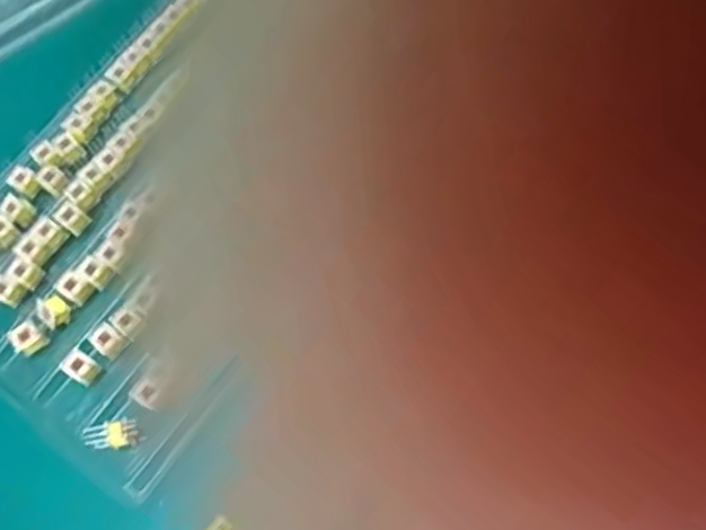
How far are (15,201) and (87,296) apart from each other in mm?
81

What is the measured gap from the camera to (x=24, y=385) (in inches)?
15.94

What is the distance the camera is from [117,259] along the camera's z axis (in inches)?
16.57

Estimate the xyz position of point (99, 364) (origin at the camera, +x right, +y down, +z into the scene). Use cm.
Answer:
(-14.1, 5.6, 40.0)

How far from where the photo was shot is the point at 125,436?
1.247 ft

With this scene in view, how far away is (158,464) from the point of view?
0.38 metres

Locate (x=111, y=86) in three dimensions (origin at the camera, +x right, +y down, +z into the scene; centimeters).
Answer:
(-15.5, -11.4, 47.4)

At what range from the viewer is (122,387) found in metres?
0.39

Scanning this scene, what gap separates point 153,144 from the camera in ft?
1.48

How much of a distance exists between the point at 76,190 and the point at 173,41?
12.7 cm

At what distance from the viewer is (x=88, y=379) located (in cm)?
39.8

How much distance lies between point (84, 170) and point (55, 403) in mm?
142

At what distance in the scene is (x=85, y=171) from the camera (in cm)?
44.6

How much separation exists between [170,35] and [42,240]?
163mm

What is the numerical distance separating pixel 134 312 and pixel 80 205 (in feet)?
0.28

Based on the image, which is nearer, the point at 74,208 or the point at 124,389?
the point at 124,389

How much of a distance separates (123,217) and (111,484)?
0.508ft

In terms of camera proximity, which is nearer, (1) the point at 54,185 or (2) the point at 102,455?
(2) the point at 102,455

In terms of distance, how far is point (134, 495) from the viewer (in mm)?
377

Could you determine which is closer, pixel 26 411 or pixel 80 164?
pixel 26 411

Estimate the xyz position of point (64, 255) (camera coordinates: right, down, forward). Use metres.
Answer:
(-0.171, -0.005, 0.431)
